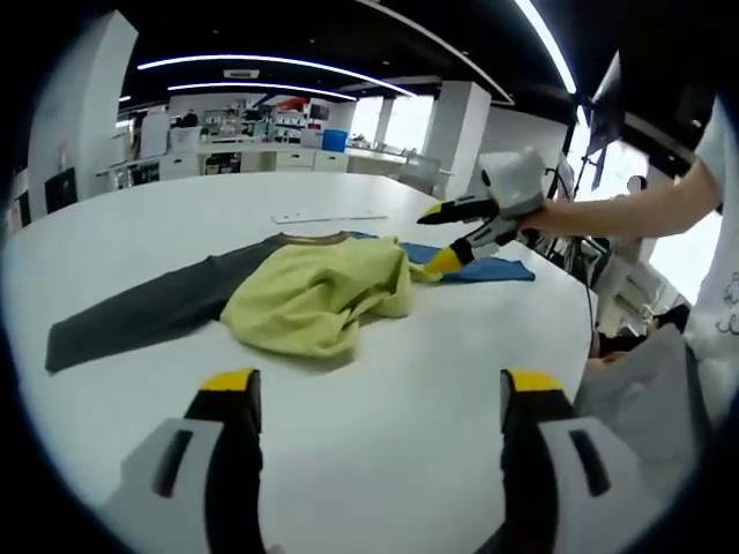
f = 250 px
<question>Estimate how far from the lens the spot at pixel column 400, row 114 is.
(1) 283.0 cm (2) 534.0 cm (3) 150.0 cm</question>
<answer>2</answer>
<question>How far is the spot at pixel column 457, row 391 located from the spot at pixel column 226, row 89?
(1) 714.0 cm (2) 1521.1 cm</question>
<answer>1</answer>
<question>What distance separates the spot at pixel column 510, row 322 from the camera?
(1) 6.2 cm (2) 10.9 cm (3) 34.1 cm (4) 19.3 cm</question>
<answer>3</answer>
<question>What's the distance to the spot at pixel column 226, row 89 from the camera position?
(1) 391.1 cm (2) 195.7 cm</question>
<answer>1</answer>
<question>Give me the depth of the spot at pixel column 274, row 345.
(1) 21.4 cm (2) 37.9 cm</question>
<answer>1</answer>
